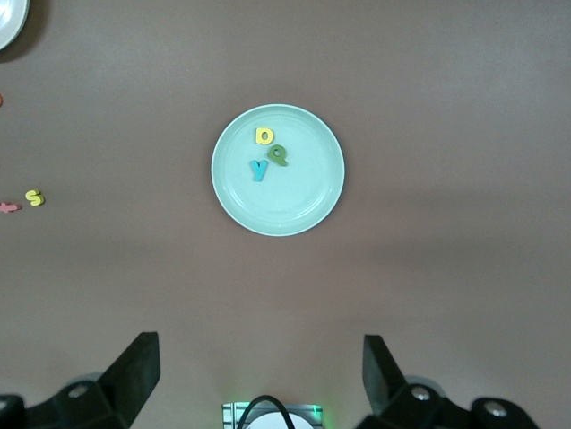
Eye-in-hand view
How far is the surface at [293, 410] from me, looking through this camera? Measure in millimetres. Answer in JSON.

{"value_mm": 673}

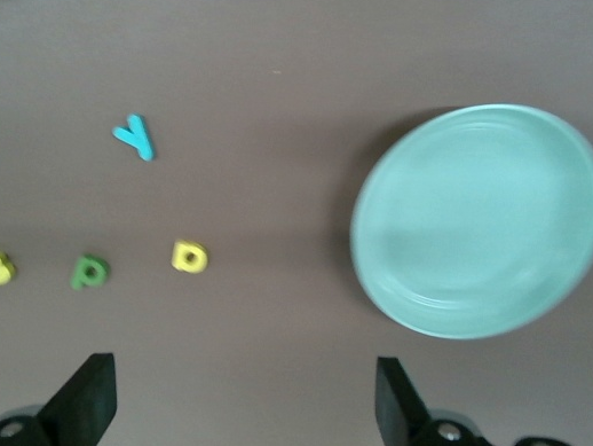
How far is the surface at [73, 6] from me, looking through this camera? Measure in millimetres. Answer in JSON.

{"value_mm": 300}

